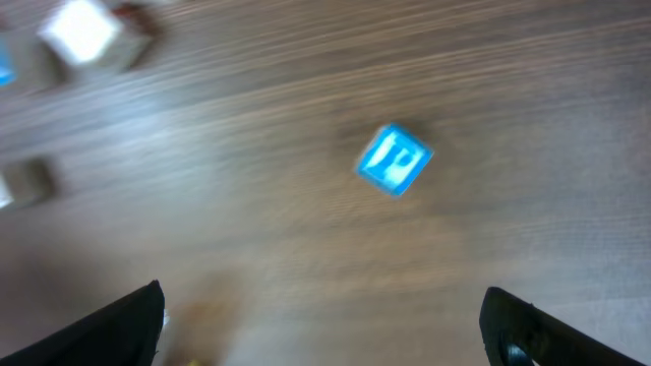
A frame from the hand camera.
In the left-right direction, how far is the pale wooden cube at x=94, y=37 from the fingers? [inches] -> left 5.1
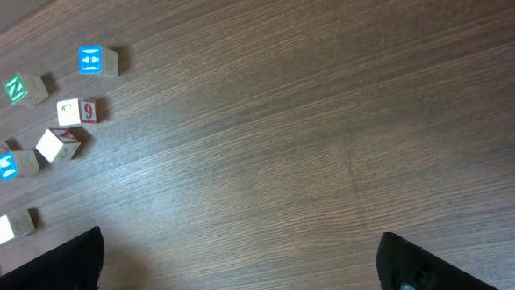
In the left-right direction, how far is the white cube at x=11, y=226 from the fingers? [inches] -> left 11.5
